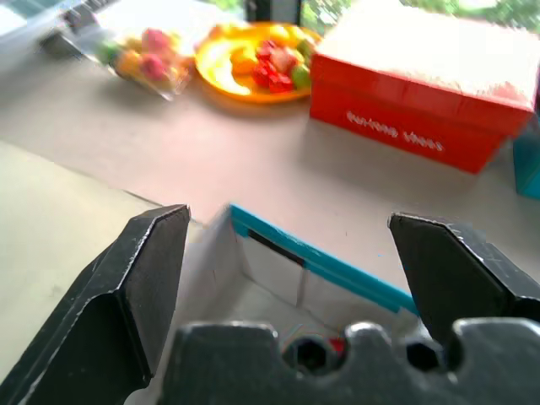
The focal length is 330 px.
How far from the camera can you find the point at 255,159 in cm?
36.0

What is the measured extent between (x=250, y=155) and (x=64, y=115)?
24.1 centimetres

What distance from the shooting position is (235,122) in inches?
15.61

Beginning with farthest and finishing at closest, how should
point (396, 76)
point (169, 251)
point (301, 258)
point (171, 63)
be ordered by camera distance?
point (171, 63) → point (396, 76) → point (301, 258) → point (169, 251)

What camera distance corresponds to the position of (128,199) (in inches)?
12.96

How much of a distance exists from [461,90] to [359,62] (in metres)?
0.095

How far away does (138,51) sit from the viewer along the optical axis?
43.5 cm

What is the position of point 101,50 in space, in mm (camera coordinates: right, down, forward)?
(-230, -212, 462)

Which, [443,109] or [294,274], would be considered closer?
[294,274]

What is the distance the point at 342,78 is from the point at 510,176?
0.659 feet

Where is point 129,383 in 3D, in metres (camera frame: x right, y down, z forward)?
(-0.026, 0.035, 0.063)

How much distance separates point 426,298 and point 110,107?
43.1 centimetres

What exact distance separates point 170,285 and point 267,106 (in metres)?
0.361

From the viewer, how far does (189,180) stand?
0.343 metres

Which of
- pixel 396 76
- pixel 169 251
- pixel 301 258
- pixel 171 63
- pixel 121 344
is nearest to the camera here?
pixel 121 344

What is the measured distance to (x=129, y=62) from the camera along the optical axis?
0.424 m

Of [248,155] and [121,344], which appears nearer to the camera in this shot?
[121,344]

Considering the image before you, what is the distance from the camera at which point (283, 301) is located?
0.250 meters

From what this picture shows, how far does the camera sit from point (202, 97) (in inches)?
16.80

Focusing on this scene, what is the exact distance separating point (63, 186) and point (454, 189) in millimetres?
396

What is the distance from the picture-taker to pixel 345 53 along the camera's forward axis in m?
0.330

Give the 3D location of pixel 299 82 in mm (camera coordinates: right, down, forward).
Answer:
(42, -150, 419)

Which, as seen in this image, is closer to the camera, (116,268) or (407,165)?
(116,268)
